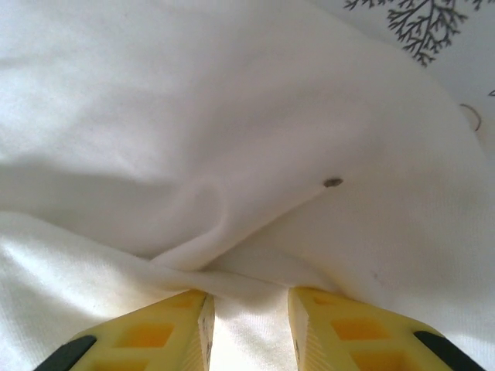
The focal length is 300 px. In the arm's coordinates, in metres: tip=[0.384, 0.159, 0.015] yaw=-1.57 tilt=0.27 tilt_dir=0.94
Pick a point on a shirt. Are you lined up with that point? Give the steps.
Shirt: pixel (193, 116)
Going straight down, the gripper lands at: (253, 300)
Error right in the picture ~ -0.015 m
Error up in the picture ~ 0.056 m
Picture right, in the arm's axes = (cos(yaw), sin(yaw)) = (cos(-1.57), sin(-1.57)) = (0.001, -1.000)
Picture up, in the arm's axes = (-sin(yaw), cos(yaw)) = (1.000, 0.001)
Move = error right * picture right + error up * picture up = -0.015 * (0.001, -1.000) + 0.056 * (1.000, 0.001) = (0.056, 0.015) m
New position = tip + move = (0.384, 0.159) + (0.056, 0.015) = (0.440, 0.174) m
Length of the move = sqrt(0.056**2 + 0.015**2) = 0.058 m
Lined up (within 0.02 m)? 0.058 >= 0.02, so no
